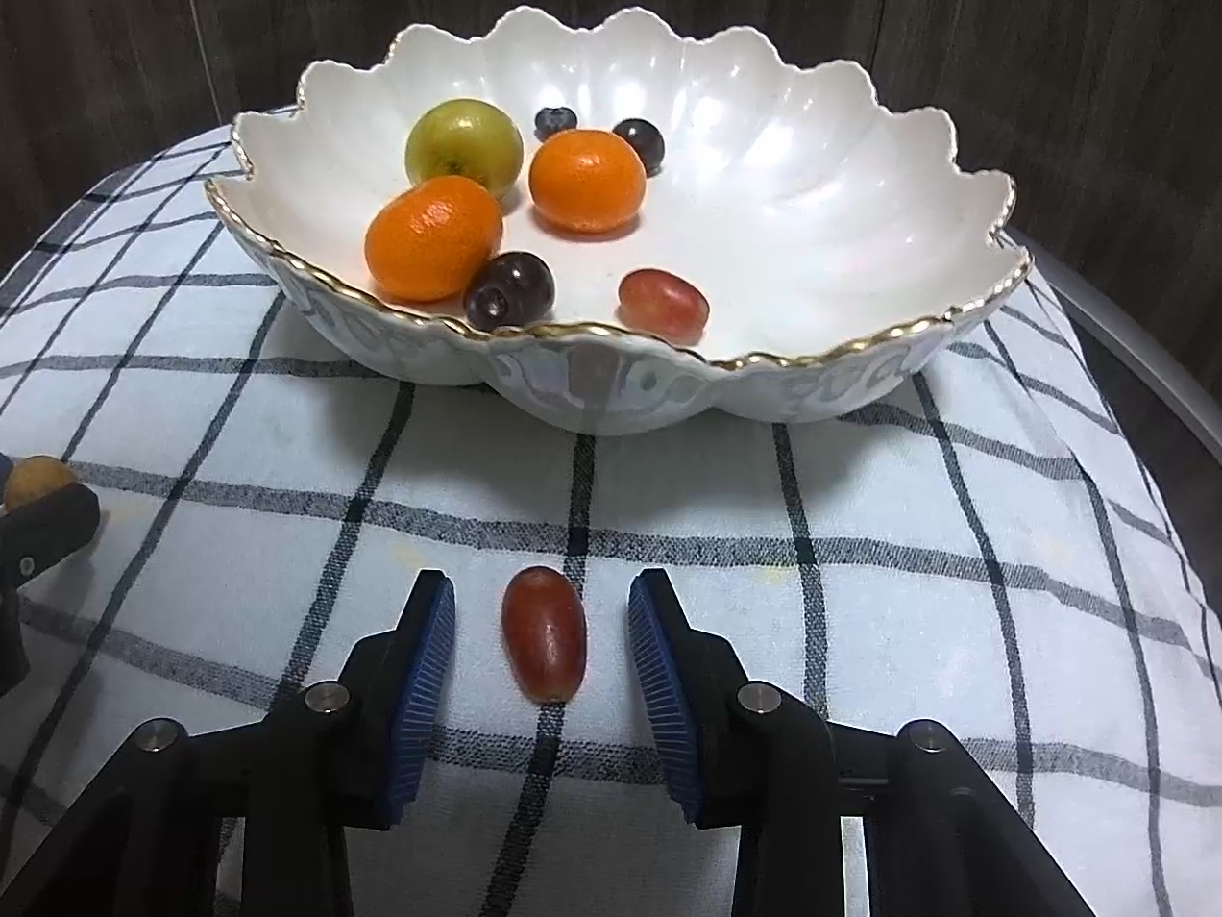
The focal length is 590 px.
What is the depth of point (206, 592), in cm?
13.5
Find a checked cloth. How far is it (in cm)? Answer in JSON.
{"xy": [869, 582], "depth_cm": 13.2}
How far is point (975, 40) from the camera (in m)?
0.294
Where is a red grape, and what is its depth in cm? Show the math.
Position in the image: (545, 647)
Endpoints: (501, 635), (587, 635)
Size in the image = 587 - 501 = 86 px
Real size ≈ 1.8 cm
Depth = focal length * real size / size in the image = 590 * 1.8 / 86 = 12.3 cm
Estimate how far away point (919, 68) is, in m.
0.351
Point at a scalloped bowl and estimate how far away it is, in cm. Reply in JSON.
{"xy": [821, 214], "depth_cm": 23.0}
